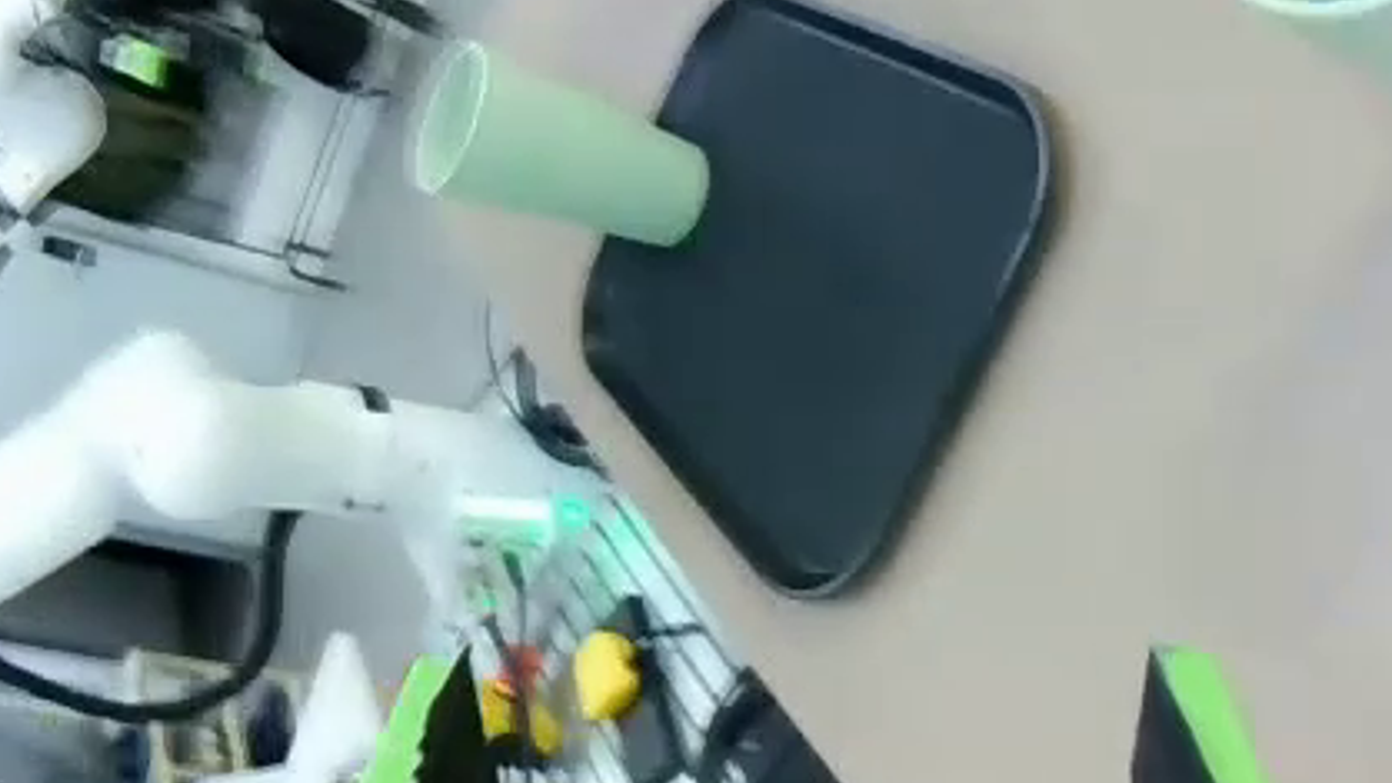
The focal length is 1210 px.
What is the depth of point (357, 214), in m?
4.187
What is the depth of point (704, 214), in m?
0.709
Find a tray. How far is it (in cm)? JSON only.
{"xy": [794, 354], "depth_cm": 61.7}
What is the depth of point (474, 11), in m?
3.714
